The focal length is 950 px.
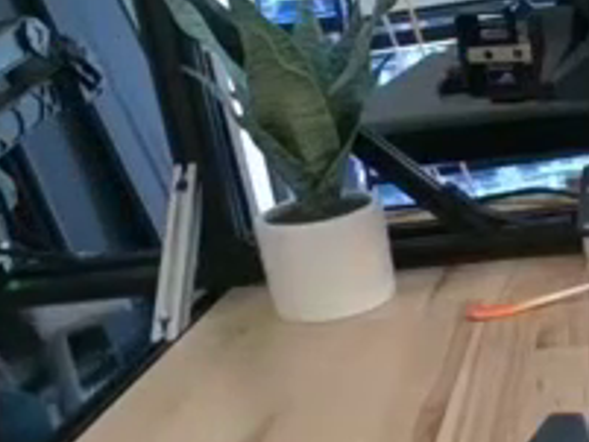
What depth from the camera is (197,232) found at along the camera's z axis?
31.81 inches

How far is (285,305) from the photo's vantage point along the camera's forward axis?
737 millimetres

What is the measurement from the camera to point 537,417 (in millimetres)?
501

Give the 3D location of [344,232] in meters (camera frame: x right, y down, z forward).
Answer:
(0.038, 0.009, 0.704)

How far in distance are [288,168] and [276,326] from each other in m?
0.12

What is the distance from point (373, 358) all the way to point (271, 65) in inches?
8.49

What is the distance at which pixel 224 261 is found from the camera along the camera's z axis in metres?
0.83

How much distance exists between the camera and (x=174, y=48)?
0.79m

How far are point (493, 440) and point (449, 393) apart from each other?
0.226ft

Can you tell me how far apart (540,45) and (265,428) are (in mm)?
275

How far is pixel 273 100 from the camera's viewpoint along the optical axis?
27.34 inches

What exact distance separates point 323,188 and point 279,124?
59mm

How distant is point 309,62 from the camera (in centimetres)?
69.0

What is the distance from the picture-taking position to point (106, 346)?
79.6cm

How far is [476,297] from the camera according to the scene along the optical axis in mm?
694

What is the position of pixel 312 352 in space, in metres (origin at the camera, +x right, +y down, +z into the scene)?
(0.014, 0.091, 0.664)

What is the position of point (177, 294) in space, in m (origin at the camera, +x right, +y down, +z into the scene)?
(-0.086, 0.058, 0.776)
